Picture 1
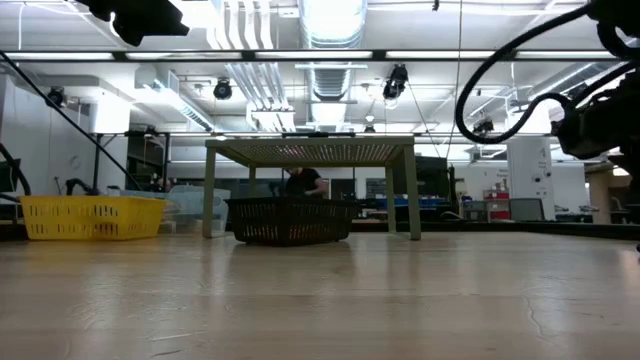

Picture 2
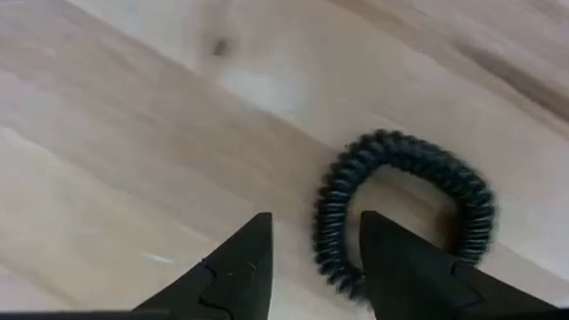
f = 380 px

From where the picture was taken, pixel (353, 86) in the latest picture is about 101 mm away.
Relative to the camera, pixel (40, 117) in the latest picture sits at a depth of 114 mm.
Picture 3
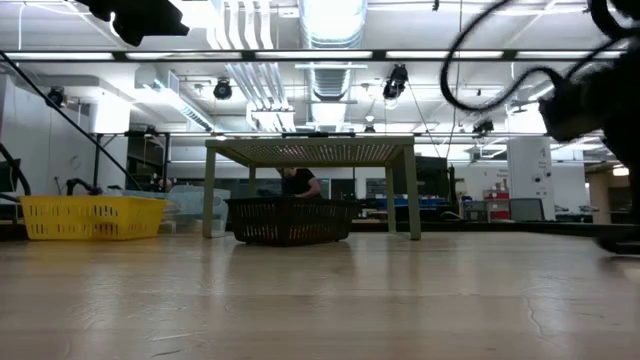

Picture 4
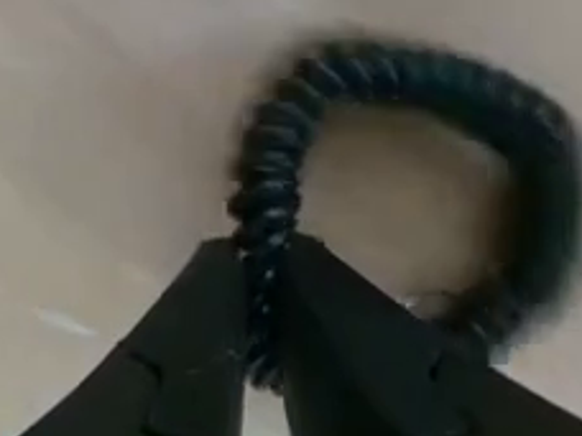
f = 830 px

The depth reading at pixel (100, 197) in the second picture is 119 mm.
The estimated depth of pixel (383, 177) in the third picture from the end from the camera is 105 mm.
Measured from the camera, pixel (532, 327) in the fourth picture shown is 121 mm away.
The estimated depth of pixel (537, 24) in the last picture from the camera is 111 mm.
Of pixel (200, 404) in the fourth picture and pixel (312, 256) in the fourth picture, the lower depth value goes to pixel (200, 404) in the fourth picture.
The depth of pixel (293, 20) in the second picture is 98 mm.
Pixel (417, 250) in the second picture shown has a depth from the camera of 80 mm.
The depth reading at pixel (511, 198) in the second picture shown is 103 mm.
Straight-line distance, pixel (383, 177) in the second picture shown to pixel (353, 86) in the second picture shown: 26 mm.
